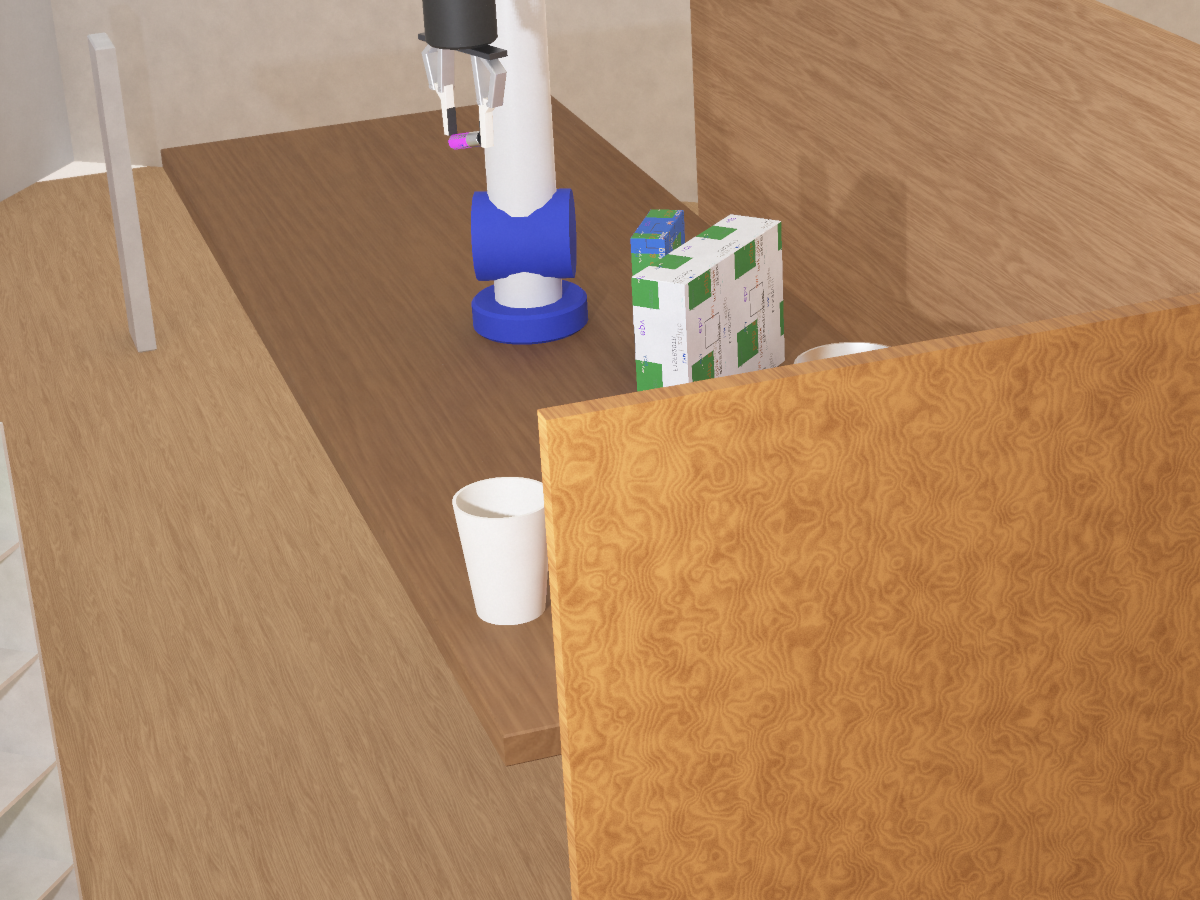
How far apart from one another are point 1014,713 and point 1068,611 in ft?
0.29

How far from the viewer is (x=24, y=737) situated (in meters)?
3.11

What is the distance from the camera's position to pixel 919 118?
2995 millimetres

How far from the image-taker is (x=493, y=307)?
2.76 m

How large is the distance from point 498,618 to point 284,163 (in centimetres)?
147.3

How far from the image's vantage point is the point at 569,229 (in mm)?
2715

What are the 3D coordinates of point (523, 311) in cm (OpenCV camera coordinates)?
(-8.6, -15.7, 274.7)

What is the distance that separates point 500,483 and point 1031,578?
1.829 ft

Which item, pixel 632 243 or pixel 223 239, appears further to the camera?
pixel 223 239

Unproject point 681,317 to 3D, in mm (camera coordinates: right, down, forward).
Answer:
(82, -133, 2446)

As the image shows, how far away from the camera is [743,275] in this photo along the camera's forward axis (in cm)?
253.9

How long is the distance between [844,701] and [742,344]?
0.85 metres

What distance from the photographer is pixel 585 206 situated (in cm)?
319.4

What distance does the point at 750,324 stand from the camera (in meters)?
2.57

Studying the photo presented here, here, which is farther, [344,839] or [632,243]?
[344,839]

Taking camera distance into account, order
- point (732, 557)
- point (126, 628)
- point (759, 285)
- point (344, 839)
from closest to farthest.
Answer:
point (732, 557)
point (759, 285)
point (344, 839)
point (126, 628)

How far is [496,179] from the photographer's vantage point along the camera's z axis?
270.9cm
